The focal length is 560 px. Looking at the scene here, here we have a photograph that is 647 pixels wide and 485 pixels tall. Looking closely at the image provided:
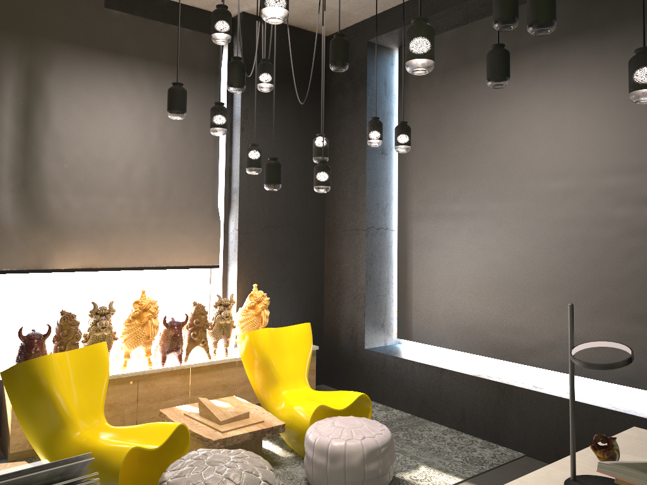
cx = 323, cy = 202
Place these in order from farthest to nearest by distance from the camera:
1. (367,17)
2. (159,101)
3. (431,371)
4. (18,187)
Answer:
(367,17) → (159,101) → (431,371) → (18,187)

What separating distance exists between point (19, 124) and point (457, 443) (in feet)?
14.5

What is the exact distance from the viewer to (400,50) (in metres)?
6.09

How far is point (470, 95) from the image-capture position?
532 centimetres

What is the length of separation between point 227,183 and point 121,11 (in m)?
1.91

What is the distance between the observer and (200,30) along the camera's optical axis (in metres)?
5.68

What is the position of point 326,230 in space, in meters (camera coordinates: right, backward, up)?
(0.04, -6.26, -0.32)

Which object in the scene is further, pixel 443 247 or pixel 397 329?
pixel 397 329

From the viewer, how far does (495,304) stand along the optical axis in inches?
197

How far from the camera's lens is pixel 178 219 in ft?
17.9

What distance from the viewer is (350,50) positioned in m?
6.08

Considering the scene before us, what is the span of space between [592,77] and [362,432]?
3.19 m

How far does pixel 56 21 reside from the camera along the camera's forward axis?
4.82m

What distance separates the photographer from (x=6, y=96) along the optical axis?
458 cm

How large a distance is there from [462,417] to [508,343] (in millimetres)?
749

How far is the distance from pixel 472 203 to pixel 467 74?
4.07ft

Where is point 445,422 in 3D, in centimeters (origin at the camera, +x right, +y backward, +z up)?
(106, -483, -191)

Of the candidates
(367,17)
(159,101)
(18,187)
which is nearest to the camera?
(18,187)

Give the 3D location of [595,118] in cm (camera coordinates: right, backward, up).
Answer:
(212, -436, 65)

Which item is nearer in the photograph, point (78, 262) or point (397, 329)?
point (78, 262)

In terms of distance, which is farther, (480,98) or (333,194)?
(333,194)

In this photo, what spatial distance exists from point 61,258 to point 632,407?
4.55 meters

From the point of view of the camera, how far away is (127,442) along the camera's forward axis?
343cm
